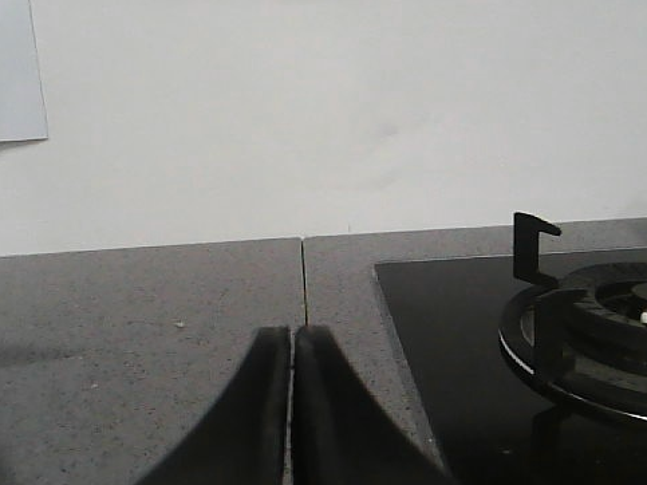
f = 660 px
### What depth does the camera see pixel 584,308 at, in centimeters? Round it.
40 centimeters

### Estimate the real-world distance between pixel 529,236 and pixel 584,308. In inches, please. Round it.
4 inches

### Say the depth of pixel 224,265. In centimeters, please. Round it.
61 centimeters

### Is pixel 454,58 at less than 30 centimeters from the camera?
No

